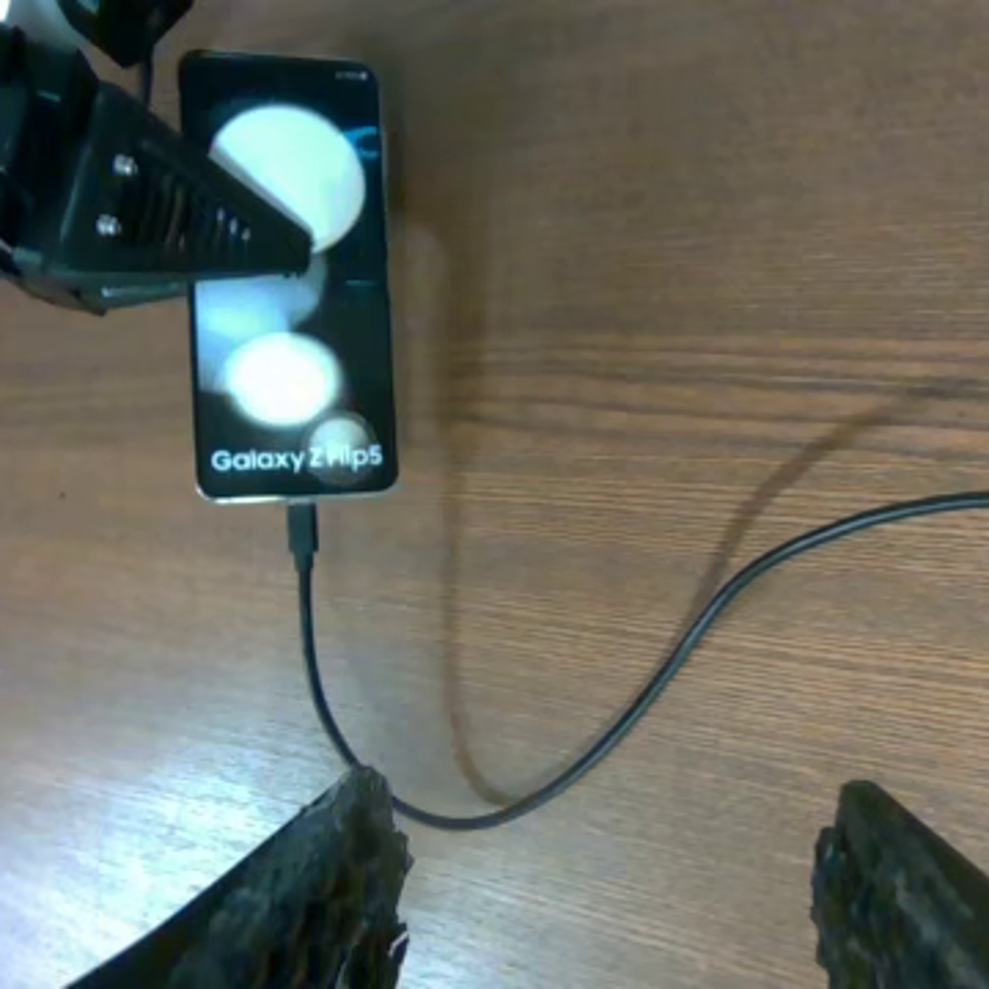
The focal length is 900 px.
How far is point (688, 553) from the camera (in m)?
0.31
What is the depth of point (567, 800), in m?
0.32
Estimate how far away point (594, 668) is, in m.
0.32
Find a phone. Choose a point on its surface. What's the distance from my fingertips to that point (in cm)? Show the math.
Where the fingertips would meet: pixel (616, 819), depth ≈ 9.5 cm
Phone: pixel (292, 339), depth ≈ 33.0 cm
Ahead = object depth - fingertip depth = 33.0 - 9.5 = 23.5 cm
Right of the fingertips ≈ -12.1 cm
Down from the fingertips ≈ -9.1 cm
Straight-line distance = sqrt(ahead^2 + right^2 + down^2) = sqrt(23.5^2 + (-12.1)^2 + (-9.1)^2) = 28.0 cm
